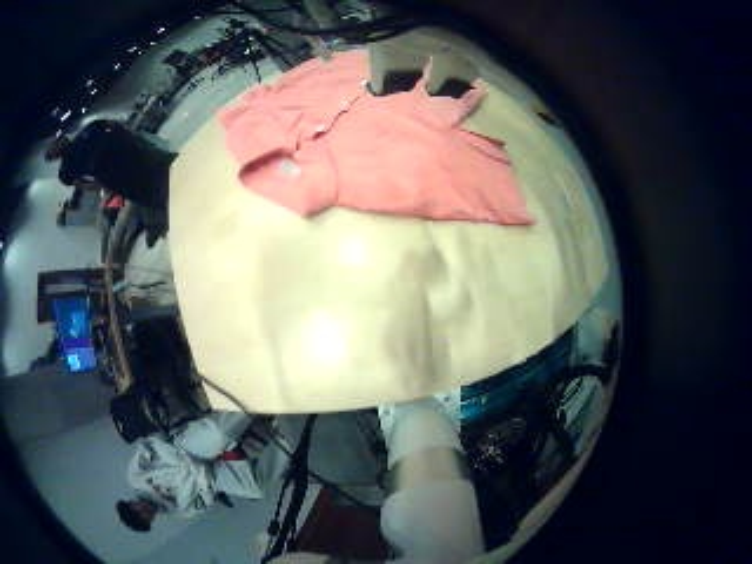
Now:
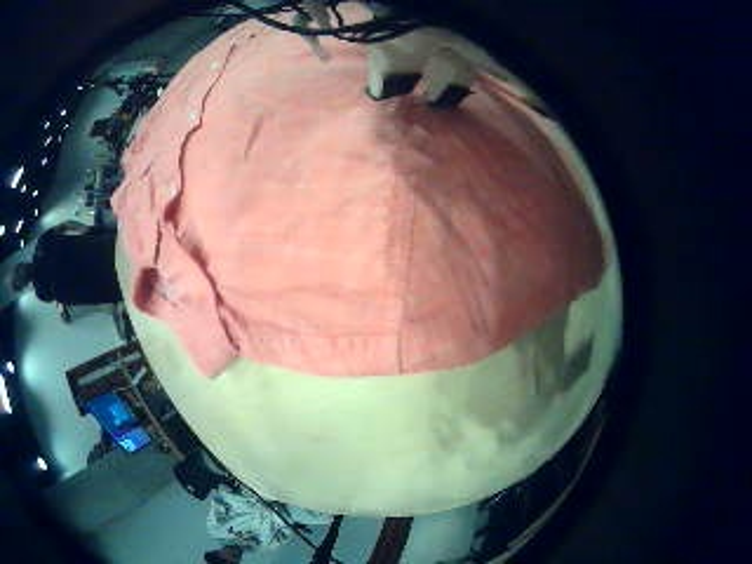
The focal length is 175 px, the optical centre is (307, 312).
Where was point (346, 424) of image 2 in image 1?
[382, 249]
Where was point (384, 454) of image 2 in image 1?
[398, 277]
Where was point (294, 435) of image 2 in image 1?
[341, 265]
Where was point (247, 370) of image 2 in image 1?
[331, 217]
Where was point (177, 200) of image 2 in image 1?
[322, 134]
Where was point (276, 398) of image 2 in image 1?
[343, 234]
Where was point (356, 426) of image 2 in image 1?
[387, 251]
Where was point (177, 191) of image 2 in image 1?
[324, 130]
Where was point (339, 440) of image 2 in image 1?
[373, 264]
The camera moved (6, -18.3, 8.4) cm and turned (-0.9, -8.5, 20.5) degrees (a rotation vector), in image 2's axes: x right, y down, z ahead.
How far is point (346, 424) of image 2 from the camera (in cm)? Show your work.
Match in image 1: (382, 249)
Lens distortion: too large to triangulate
Estimated depth ≈ 9.9 cm
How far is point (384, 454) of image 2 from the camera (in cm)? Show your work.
Match in image 1: (398, 277)
Lens distortion: too large to triangulate
Estimated depth ≈ 9.3 cm
